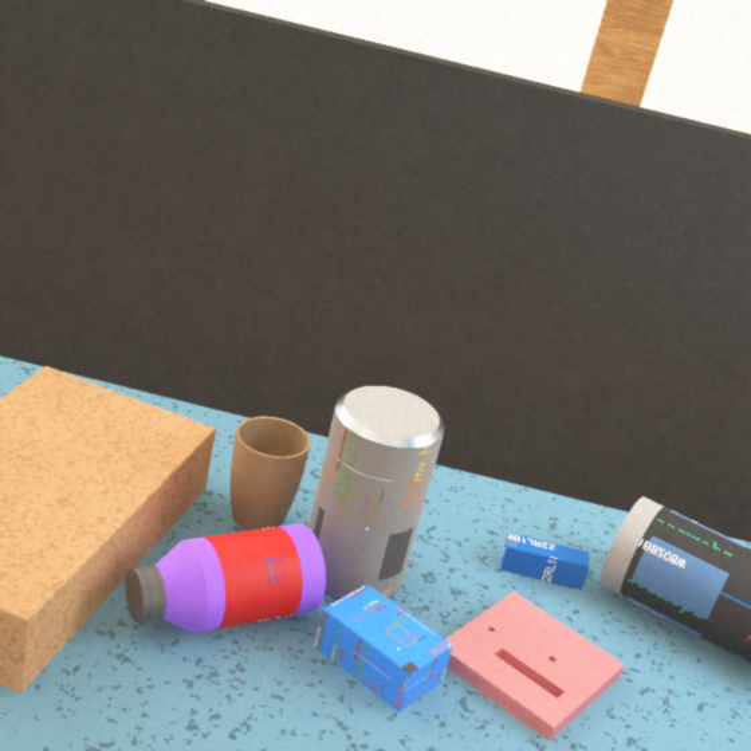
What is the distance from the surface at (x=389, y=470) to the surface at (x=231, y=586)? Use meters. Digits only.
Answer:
0.111
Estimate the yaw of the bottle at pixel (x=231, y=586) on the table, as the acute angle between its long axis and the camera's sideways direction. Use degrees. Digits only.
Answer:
29
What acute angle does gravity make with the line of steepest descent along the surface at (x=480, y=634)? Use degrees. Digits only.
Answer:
89
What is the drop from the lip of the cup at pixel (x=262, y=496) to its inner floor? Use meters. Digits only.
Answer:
0.061
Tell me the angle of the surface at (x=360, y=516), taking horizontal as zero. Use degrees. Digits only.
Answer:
90
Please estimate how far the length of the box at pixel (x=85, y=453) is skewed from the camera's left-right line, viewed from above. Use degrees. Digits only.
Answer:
72
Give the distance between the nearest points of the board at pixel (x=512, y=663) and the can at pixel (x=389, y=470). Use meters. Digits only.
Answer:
0.050
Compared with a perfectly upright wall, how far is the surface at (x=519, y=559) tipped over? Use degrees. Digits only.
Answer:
0
